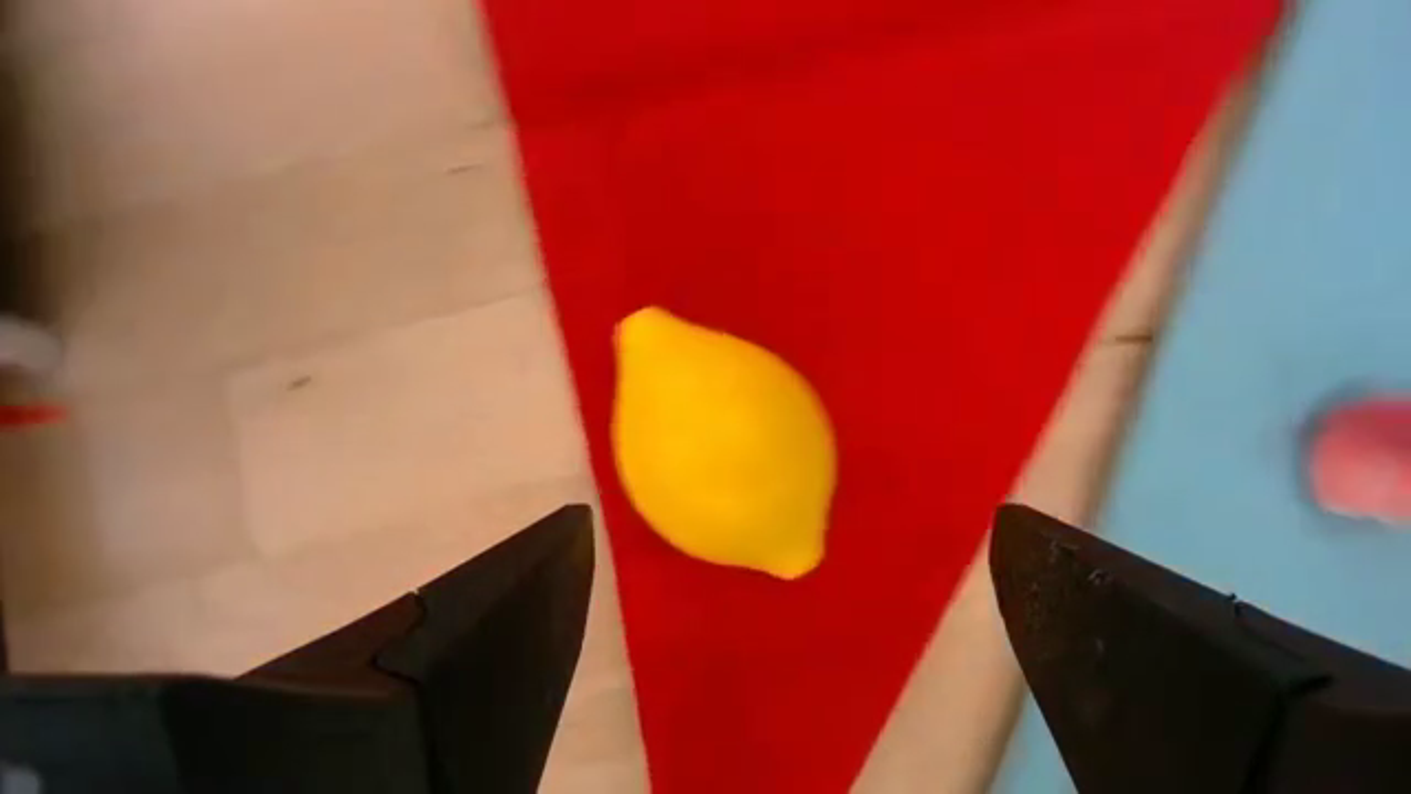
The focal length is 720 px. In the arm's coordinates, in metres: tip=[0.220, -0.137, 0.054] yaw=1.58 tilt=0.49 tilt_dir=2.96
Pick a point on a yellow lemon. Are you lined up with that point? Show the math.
Yellow lemon: pixel (726, 468)
Spot straight below the gripper: (752, 523)
Error right in the picture: about -0.005 m
Error up in the picture: about 0.010 m
Picture right, in the arm's axes = (cos(yaw), sin(yaw)) = (cos(1.58), sin(1.58)) = (-0.009, 1.000)
Picture up, in the arm's axes = (-sin(yaw), cos(yaw)) = (-1.000, -0.009)
Move = error right * picture right + error up * picture up = -0.005 * (-0.009, 1.000) + 0.010 * (-1.000, -0.009) = (-0.010, -0.005) m
Target = tip + move = (0.220, -0.137) + (-0.010, -0.005) = (0.210, -0.142) m
Length of the move = sqrt((-0.010)^2 + (-0.005)^2) = 0.011 m
Lined up (within 0.02 m)? 0.011 < 0.02, so yes
